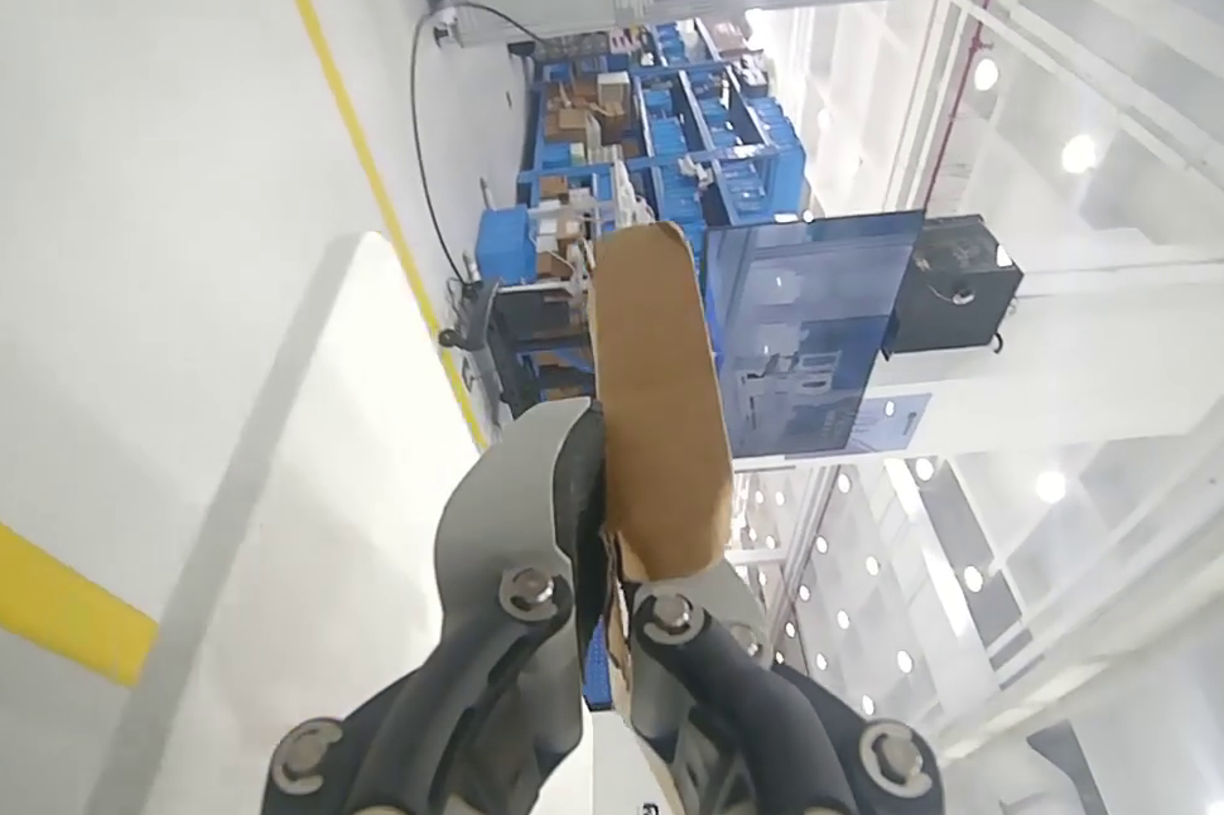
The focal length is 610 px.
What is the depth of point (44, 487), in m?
0.703
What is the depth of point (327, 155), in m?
1.504
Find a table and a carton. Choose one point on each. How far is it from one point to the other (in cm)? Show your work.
Table: at (317, 433), depth: about 21.0 cm
Carton: at (656, 406), depth: about 12.7 cm
Gap in the image plane: about 11.2 cm
Depth gap = 21.0 - 12.7 = 8.3 cm
Total distance = sqrt(gap in the image plane^2 + depth gap^2) = sqrt(11.2^2 + 8.3^2) = 13.9 cm
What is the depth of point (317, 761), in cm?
7.1
